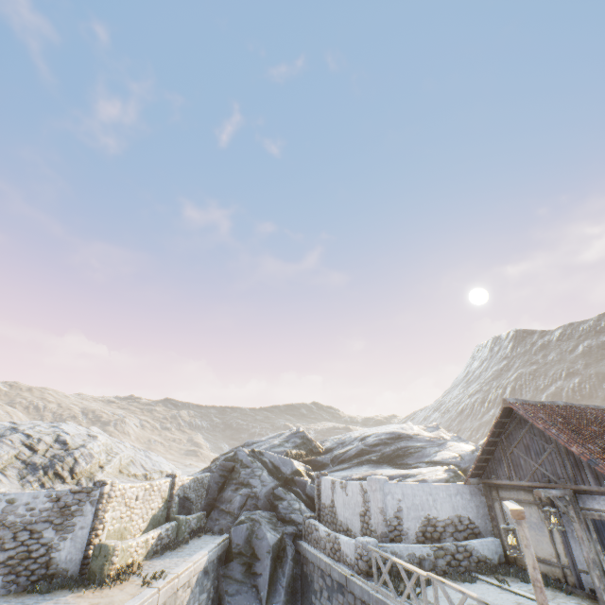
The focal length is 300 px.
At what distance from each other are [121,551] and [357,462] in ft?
60.5

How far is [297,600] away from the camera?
574 inches

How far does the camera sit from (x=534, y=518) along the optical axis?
11312mm

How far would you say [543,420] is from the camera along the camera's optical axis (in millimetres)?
11117

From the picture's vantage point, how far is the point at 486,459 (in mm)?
13000

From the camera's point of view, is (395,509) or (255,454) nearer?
(395,509)

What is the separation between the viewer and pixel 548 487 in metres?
10.8

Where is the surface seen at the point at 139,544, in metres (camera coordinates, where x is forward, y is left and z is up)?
(13.12, 7.07, -10.51)

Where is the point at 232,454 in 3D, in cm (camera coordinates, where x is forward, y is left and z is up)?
(2295, 534, -1151)

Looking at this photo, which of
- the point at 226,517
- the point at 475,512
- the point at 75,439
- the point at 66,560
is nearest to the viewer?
the point at 66,560

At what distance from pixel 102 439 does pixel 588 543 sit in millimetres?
27934

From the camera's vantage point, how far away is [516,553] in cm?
692

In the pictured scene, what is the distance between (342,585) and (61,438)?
19627 millimetres

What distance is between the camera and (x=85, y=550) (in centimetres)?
1136

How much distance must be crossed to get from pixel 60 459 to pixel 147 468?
744 cm

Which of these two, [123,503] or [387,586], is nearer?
[387,586]

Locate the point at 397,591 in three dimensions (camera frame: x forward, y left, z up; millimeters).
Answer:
(9727, -3055, -9286)

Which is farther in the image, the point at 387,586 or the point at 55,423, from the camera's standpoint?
the point at 55,423

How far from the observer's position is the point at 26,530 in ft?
35.7

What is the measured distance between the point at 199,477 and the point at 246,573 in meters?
7.58

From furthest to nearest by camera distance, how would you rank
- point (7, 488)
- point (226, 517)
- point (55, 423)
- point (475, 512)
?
point (55, 423) > point (226, 517) > point (7, 488) > point (475, 512)

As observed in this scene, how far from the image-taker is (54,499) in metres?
11.5

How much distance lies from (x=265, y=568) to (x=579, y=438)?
49.7ft
